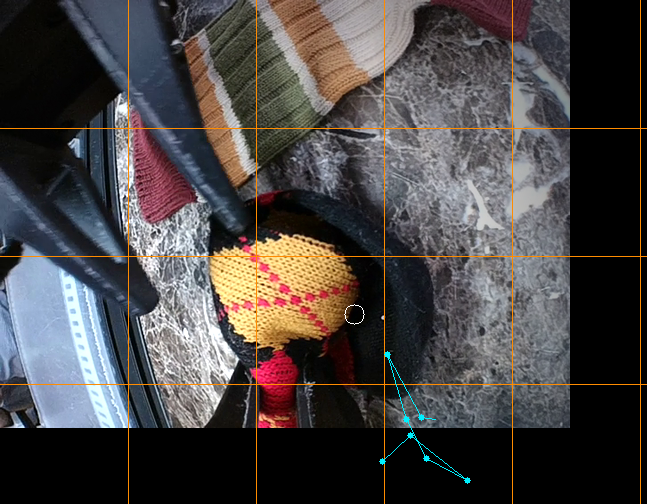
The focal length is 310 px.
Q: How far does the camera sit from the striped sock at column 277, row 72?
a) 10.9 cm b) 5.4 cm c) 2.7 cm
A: a)
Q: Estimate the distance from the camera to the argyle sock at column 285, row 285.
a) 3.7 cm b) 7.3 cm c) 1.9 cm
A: b)
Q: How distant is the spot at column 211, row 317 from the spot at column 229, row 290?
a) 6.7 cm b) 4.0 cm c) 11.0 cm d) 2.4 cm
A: a)
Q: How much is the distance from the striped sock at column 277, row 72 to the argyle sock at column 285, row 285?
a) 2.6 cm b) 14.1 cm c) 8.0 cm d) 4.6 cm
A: c)
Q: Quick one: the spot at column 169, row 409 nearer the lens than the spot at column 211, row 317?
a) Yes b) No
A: b)
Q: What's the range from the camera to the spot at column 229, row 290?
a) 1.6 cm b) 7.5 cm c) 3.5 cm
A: b)
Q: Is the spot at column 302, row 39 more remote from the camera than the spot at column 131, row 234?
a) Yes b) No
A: b)
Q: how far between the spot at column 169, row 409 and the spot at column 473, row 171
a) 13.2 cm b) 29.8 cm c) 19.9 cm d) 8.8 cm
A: c)
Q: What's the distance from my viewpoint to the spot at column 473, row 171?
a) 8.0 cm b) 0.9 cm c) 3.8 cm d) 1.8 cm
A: a)
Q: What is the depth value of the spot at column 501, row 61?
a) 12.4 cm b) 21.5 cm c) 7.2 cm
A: c)
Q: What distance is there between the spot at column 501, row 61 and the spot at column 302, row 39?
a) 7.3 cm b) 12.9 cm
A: a)
